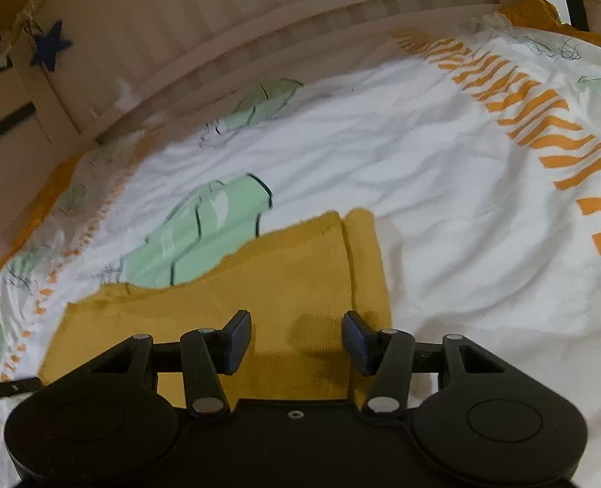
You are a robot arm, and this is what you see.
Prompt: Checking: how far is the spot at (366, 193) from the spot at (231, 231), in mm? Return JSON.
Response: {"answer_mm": 127}

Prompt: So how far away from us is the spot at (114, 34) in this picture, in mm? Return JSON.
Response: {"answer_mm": 724}

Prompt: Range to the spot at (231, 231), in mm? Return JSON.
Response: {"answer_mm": 273}

